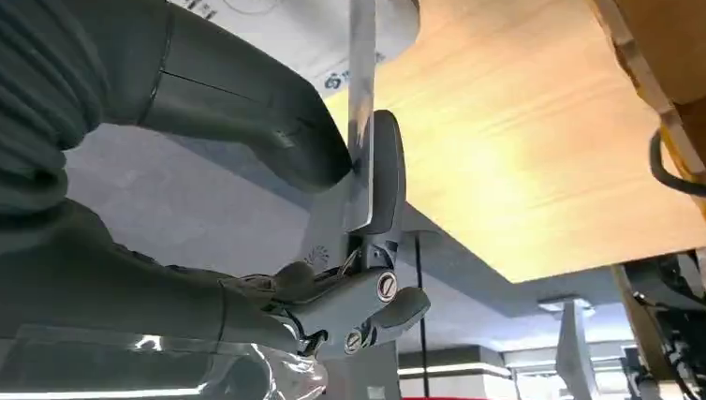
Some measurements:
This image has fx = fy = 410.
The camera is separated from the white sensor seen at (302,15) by 0.178 meters.
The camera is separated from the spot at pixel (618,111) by 0.281 meters.
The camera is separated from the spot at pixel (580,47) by 0.234 meters.
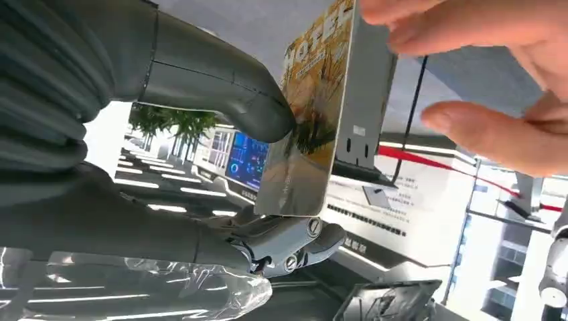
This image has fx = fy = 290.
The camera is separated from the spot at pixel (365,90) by 1.063 meters.
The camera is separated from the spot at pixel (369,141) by 1.086 meters.
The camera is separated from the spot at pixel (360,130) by 1.057 meters.
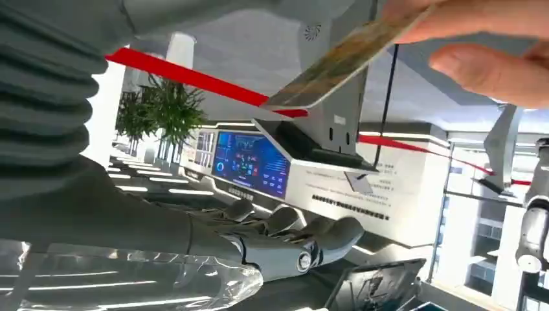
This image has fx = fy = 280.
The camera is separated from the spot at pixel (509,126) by 2.732 meters.
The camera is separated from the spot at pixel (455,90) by 2.971 meters.
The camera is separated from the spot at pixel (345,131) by 1.096 meters.
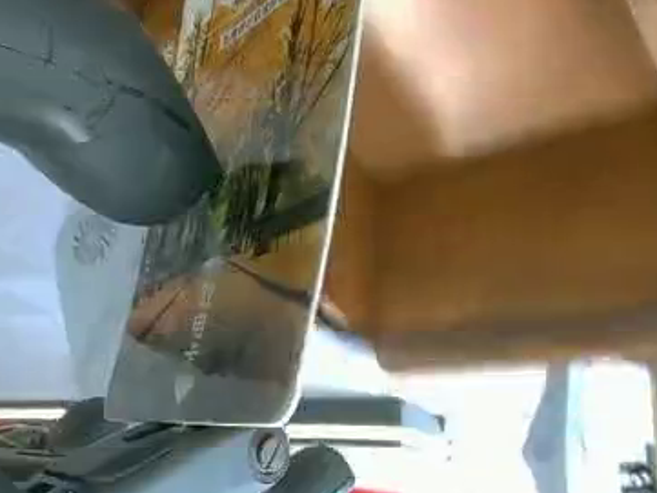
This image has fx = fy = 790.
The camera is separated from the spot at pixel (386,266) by 0.248 meters.
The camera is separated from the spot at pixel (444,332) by 0.229 meters.
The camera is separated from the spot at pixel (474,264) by 0.234 meters.
